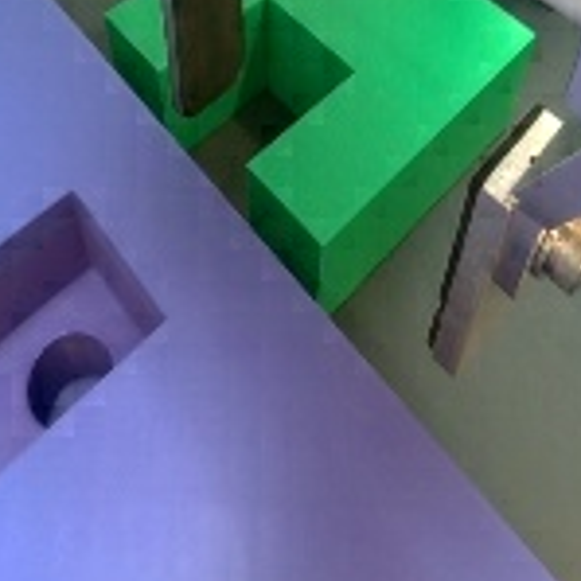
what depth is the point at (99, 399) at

The camera is 107 millimetres from the point at (99, 399).

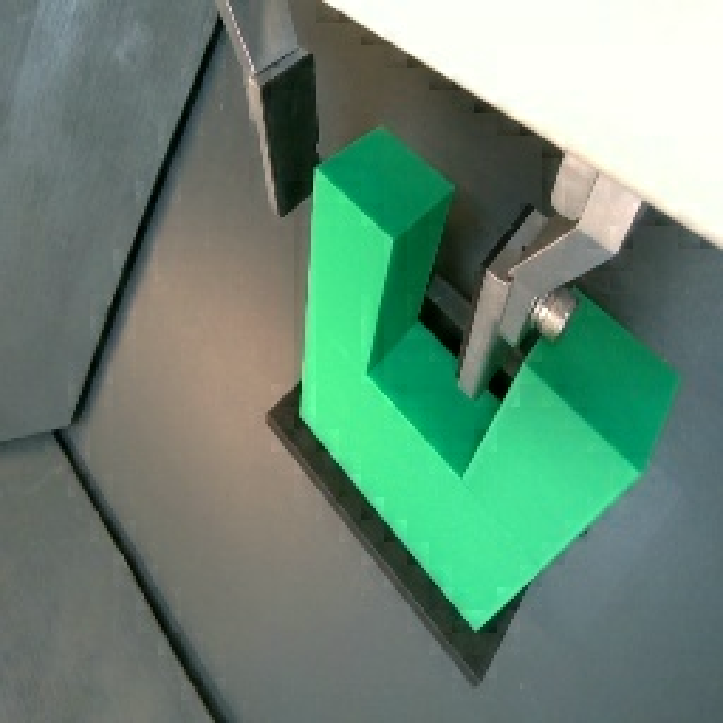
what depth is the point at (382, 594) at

The camera is 218 millimetres from the point at (382, 594).

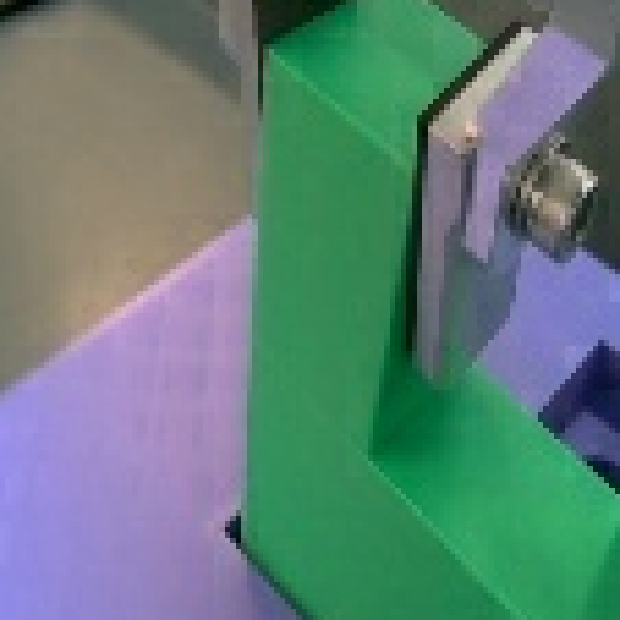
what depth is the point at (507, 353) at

The camera is 229 millimetres from the point at (507, 353).

